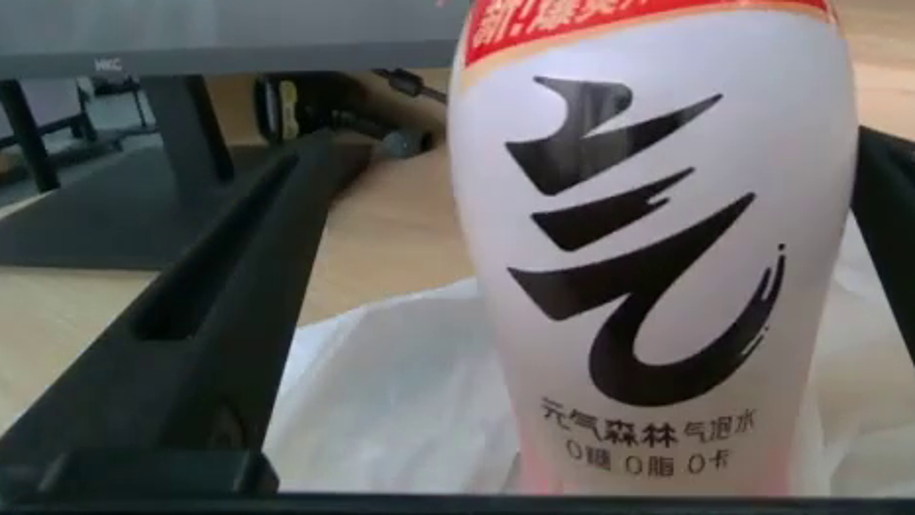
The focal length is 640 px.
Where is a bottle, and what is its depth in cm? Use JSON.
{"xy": [654, 116], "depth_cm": 8.3}
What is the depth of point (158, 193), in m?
0.48
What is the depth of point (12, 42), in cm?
42.4
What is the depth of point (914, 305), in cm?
9.5
